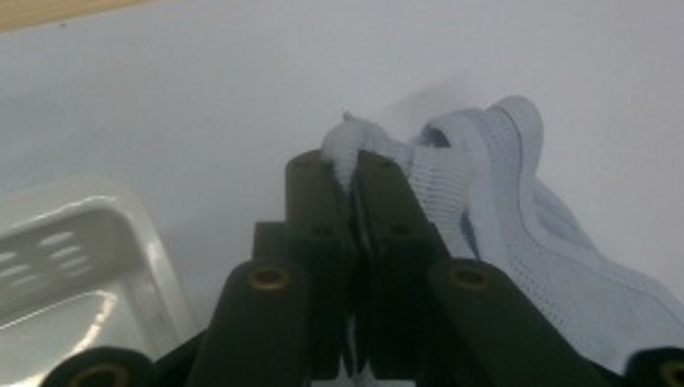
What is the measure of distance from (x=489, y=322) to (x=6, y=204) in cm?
11.1

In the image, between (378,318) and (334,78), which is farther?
(334,78)

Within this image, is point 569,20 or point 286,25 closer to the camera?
point 286,25

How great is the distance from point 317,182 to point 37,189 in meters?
0.072

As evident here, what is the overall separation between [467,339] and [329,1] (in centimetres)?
24.0

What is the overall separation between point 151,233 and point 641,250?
0.274 meters

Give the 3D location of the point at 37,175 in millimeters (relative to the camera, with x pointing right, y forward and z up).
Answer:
(-121, 197, 7)

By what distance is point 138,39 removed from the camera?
0.745 feet

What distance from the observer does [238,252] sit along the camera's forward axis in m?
0.220

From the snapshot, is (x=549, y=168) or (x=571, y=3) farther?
(x=571, y=3)

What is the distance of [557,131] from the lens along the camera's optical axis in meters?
0.304

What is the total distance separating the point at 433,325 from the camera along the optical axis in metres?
0.073

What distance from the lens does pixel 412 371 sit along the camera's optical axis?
0.278 ft

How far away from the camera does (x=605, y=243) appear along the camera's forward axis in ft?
0.969

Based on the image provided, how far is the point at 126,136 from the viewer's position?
8.45 inches

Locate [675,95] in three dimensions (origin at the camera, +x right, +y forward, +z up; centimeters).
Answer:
(21.0, 35.0, 6.3)

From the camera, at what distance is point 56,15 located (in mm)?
234
